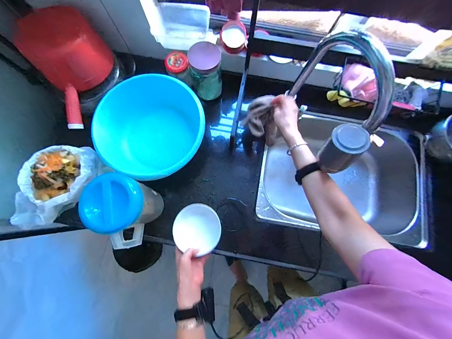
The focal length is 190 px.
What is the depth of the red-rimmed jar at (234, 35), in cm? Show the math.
Opposite edges: (233, 20), (233, 54)
Real span: about 10.2 cm
Apparent span = 54 - 20 = 34 px
Distance from the camera = focal length * real span / apparent span = 190 * 10.2 / 34 = 57.0 cm
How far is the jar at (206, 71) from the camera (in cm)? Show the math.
Opposite edges: (200, 41), (212, 100)
Real span: about 19.0 cm
Apparent span = sqrt((212 - 200)^2 + (100 - 41)^2) = 60 px
Distance from the camera = focal length * real span / apparent span = 190 * 19.0 / 60 = 60.2 cm
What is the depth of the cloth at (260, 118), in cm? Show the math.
Opposite edges: (271, 95), (255, 136)
Real span: about 13.3 cm
Apparent span = sqrt((271 - 255)^2 + (136 - 95)^2) = 44 px
Distance from the camera = focal length * real span / apparent span = 190 * 13.3 / 44 = 57.4 cm
